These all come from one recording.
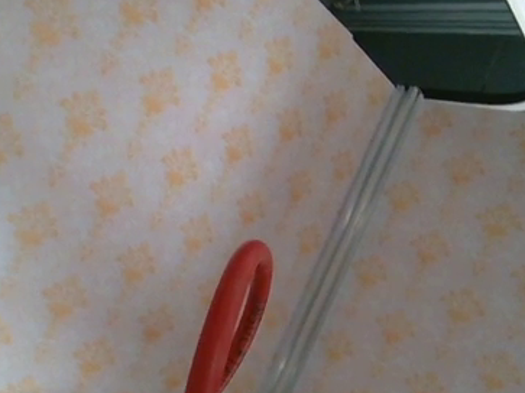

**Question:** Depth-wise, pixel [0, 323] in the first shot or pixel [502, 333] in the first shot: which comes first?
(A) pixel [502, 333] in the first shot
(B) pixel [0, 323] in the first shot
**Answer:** B

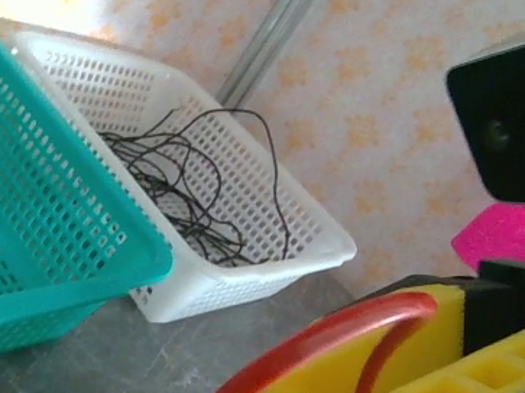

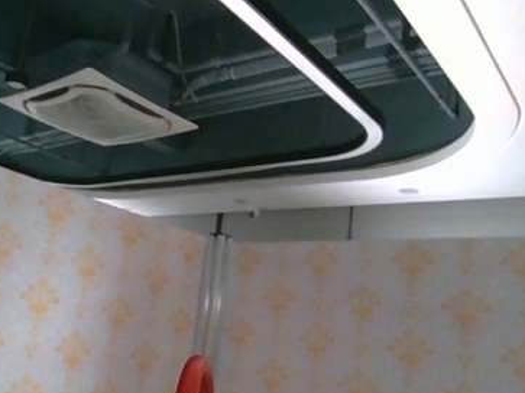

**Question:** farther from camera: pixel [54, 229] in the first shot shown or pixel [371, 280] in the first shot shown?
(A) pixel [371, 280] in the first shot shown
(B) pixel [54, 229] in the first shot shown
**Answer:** A

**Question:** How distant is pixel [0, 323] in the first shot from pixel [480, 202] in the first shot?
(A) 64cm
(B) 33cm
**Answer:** A

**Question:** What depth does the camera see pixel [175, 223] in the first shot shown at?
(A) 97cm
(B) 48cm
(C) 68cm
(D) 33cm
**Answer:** C

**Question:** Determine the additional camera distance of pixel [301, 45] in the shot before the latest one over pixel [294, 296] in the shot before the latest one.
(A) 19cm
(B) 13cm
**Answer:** A

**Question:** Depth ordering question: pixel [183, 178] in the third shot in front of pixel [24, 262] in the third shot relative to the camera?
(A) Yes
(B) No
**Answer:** B

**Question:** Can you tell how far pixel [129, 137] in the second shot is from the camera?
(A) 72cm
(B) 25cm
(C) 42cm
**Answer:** A

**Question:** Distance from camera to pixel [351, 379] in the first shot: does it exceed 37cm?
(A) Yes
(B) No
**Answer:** A

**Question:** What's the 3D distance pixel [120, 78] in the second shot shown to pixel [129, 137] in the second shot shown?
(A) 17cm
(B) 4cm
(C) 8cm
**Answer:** C

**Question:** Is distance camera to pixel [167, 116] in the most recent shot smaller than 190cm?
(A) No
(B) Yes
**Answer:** A

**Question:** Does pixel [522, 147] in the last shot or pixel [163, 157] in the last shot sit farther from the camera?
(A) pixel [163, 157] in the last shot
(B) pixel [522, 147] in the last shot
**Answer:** A

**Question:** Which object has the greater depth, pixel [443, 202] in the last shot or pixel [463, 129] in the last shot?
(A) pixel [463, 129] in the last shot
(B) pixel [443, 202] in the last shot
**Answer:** B

